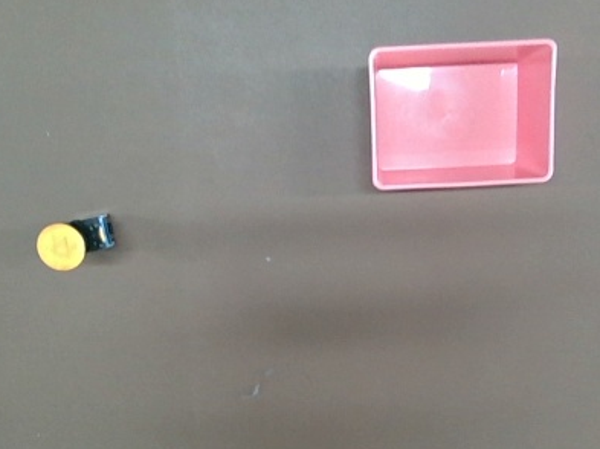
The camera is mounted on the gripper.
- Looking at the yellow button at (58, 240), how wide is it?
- Just about 3.9 cm.
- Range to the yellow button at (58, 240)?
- Close to 47.7 cm.
